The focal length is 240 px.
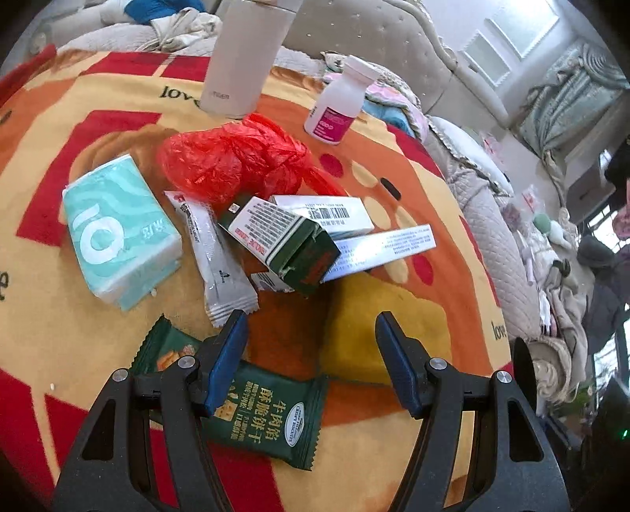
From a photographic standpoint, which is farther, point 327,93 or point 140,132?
point 327,93

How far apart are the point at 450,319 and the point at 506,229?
102.8 cm

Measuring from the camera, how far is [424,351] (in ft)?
0.271

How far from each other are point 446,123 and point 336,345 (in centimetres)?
170.6

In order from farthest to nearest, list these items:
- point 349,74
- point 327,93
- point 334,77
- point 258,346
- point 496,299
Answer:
point 334,77, point 496,299, point 327,93, point 349,74, point 258,346

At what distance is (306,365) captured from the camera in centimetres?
12.8

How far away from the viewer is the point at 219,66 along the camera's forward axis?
0.161 meters

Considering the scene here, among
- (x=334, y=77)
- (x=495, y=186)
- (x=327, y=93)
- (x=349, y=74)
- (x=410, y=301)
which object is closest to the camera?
(x=410, y=301)

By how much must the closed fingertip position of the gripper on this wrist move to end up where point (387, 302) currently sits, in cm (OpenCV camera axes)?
(4.5, -0.8, 0.8)

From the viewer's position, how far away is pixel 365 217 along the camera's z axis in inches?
6.64

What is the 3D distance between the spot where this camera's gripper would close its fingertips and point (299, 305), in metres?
0.017

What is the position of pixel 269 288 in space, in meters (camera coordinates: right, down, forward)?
(-0.025, 0.018, 0.140)

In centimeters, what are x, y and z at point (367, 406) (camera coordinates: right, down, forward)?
(3.5, 9.4, 12.9)

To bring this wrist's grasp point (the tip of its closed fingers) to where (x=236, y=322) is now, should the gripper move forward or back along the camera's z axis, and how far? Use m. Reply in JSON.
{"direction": "back", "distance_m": 0.031}

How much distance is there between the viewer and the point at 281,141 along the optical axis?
0.130 meters

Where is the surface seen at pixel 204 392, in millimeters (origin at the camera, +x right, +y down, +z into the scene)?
(-34, 43, 63)

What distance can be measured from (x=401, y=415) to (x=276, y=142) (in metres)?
0.194

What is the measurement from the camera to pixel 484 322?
0.229m

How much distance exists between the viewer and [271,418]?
9.5 cm

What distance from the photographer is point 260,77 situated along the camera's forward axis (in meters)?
0.186

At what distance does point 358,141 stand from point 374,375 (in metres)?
0.290

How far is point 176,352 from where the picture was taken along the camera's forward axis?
0.296 feet

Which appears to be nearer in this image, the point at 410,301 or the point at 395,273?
the point at 410,301

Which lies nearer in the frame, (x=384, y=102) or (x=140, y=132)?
(x=140, y=132)

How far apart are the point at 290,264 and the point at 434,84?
1.724 metres

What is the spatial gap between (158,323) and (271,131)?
0.120 meters

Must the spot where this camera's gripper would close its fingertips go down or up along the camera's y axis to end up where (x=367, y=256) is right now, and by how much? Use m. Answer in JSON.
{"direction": "up", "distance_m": 0.035}
